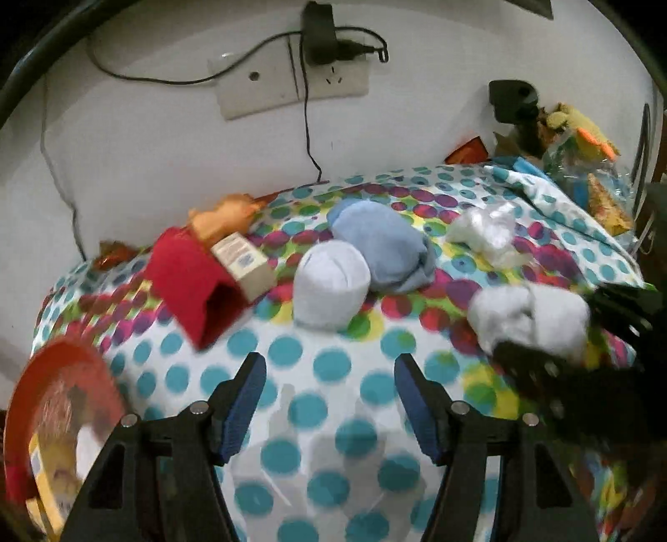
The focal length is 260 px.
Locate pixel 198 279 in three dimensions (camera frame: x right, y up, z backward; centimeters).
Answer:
(-8.8, 0.6, -15.8)

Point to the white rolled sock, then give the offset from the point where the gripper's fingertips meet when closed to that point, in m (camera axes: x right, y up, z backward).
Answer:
[329,288], offset (0.001, 0.034, -0.018)

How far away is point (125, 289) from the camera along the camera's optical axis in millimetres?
235

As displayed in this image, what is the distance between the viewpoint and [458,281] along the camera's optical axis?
19.2cm

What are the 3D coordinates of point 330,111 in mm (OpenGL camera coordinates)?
(2, 210, -252)

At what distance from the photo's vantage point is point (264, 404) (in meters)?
0.146

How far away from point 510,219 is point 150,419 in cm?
34.0

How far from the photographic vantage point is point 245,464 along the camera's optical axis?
12.1 centimetres

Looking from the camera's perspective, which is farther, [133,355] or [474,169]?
[474,169]

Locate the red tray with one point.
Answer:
(50, 375)

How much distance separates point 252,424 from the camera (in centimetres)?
13.8

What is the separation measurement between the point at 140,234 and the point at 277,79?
0.889 ft

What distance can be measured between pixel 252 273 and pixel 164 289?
2.82 inches

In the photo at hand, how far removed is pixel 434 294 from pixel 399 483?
5.39 inches

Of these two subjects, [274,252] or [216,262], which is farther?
[274,252]

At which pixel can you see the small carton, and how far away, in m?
(242, 263), 0.190 m

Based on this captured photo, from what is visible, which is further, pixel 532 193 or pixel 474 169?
pixel 474 169

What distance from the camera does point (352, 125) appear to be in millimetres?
272

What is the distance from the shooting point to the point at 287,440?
130 millimetres

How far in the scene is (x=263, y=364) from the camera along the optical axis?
0.362ft
